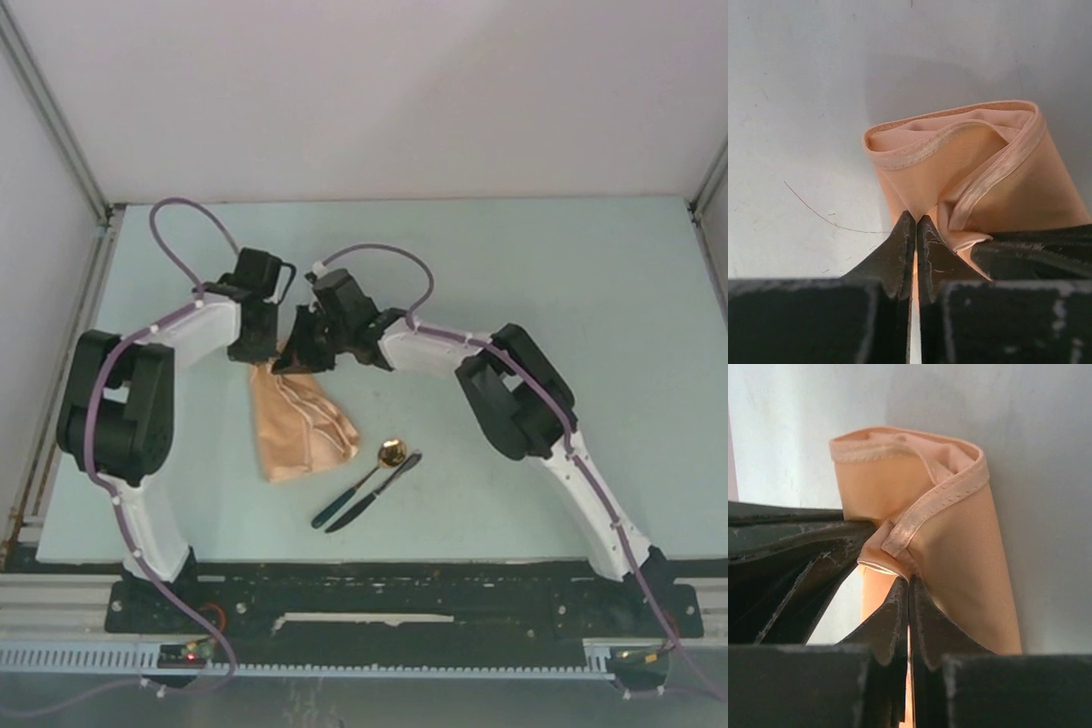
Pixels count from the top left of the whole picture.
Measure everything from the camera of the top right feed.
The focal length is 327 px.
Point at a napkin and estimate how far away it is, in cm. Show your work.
Position in the image: (977, 171)
Opposite edges: (885, 196), (1060, 156)
Size in pixels = sqrt((1060 - 885)^2 + (196 - 156)^2) = 180 px
Actual size: about 8.0 cm
Depth = focal length * actual size / size in pixels = 327 * 8.0 / 180 = 14.5 cm
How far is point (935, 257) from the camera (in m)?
0.093
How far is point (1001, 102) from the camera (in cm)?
13.8
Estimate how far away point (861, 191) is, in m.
0.167
